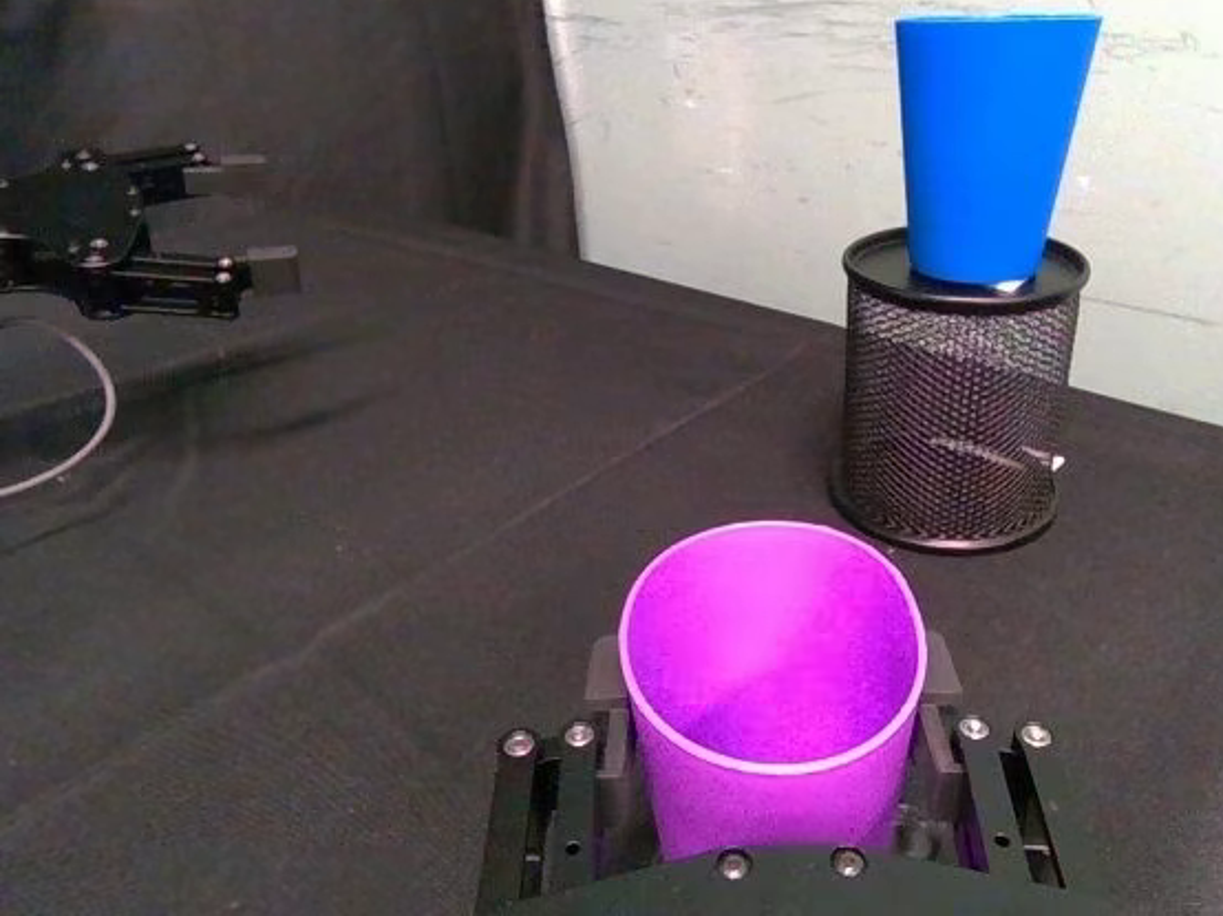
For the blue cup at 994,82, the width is 5.0 cm.
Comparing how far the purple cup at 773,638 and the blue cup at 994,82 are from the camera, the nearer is the purple cup.
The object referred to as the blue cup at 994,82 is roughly 8.3 cm long.
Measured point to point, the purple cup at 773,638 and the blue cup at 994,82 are 17.8 cm apart.
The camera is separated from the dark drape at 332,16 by 82.0 cm.
